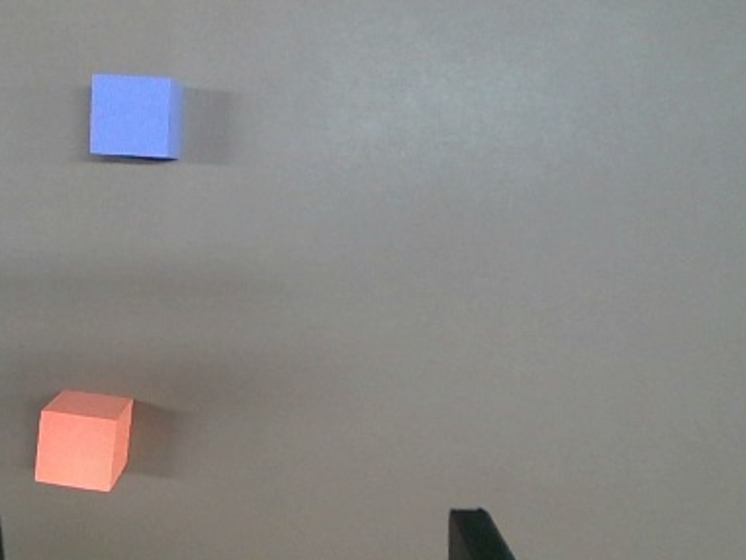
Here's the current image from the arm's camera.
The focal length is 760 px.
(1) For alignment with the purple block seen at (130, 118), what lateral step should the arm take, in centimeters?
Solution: 9.6 left
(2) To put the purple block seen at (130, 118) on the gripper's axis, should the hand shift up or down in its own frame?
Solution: up
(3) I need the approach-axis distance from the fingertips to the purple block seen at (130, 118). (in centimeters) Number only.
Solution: 42.4
